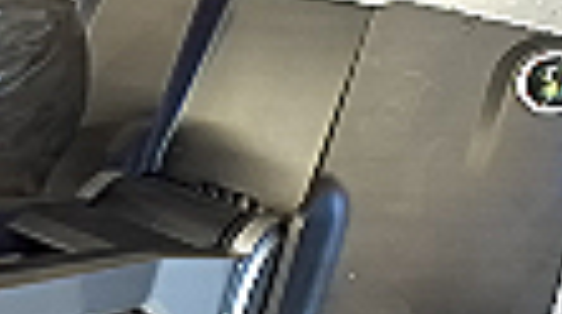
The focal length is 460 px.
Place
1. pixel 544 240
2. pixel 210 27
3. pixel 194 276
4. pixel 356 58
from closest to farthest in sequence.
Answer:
pixel 194 276, pixel 544 240, pixel 356 58, pixel 210 27

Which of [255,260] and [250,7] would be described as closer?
[255,260]

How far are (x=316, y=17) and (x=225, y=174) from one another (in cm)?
20.1

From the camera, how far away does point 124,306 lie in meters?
0.267

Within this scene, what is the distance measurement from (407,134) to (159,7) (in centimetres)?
30.4

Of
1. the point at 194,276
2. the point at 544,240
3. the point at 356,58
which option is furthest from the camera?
the point at 356,58

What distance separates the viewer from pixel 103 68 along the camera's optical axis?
0.519 m

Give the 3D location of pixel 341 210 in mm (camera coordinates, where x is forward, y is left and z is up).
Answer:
(395, -53, -47)

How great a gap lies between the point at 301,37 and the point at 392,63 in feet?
0.405

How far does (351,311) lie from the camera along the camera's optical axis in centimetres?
37.9

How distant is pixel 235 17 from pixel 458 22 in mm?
249

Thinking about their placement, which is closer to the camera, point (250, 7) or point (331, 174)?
point (331, 174)

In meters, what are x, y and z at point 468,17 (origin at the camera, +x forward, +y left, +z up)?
(0.416, -0.172, 0.128)

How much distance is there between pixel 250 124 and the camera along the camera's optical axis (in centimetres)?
48.8

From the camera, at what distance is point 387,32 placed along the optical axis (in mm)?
435

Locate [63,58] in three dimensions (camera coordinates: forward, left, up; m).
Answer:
(0.345, 0.154, 0.070)

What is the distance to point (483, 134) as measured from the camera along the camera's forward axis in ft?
1.273

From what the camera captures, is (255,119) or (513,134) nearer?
(513,134)

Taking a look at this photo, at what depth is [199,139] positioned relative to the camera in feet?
1.630

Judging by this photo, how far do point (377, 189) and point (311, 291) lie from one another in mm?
105

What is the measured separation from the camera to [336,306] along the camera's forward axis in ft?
1.255

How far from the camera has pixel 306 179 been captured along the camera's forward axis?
0.450 m

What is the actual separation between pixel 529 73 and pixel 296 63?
0.752 ft
